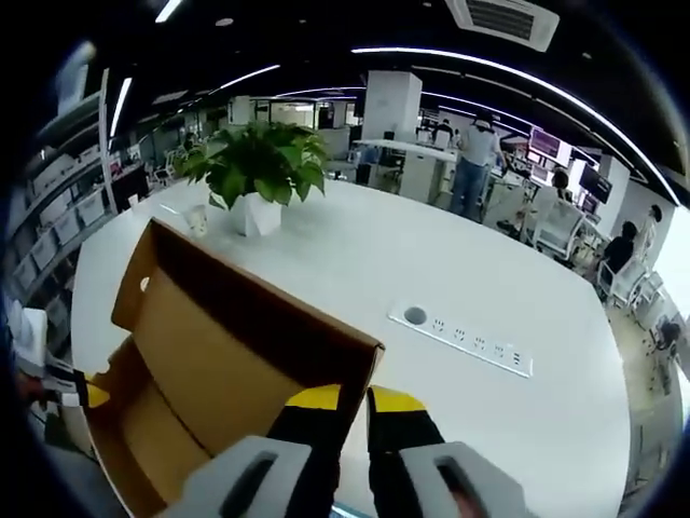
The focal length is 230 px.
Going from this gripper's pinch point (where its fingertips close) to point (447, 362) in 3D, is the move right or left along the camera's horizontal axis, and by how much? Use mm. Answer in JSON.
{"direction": "right", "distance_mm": 132}

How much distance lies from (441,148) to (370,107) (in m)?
1.855

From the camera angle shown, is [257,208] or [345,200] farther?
[345,200]

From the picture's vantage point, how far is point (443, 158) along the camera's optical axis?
8.073 ft

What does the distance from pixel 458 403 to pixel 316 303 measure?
28.2 centimetres

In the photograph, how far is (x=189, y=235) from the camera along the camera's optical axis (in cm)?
54.4

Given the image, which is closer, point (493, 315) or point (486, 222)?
point (493, 315)

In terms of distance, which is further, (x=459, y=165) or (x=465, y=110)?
(x=465, y=110)

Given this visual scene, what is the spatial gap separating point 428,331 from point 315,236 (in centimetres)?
36.6

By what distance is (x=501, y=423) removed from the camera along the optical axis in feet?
0.748

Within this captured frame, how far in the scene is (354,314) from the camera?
1.248ft

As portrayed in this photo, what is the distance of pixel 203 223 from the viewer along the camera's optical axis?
53.7 centimetres

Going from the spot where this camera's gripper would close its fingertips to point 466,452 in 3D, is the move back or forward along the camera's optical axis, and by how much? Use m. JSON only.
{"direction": "back", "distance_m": 0.080}

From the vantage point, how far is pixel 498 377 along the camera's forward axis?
290 millimetres

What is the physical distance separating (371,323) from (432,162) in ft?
9.338

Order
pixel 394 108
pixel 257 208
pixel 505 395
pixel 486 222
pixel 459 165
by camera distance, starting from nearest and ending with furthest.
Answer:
pixel 505 395 → pixel 257 208 → pixel 459 165 → pixel 486 222 → pixel 394 108

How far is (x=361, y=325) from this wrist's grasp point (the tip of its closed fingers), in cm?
23.9

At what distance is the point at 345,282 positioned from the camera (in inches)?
17.49

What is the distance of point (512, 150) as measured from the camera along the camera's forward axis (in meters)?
4.106

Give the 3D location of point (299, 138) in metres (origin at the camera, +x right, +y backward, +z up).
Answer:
(-0.128, -0.437, 0.319)

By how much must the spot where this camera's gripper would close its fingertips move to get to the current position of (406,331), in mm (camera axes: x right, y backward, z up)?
(74, -233, -32)

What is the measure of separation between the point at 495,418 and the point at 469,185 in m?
2.602

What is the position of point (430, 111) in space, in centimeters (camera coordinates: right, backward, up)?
(203.1, -466.2, 449.6)

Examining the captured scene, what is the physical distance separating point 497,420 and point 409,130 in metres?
5.433

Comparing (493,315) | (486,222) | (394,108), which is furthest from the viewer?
(394,108)

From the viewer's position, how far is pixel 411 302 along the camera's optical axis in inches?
16.28

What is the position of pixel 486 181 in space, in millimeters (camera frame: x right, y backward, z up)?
(1574, -2216, 1159)
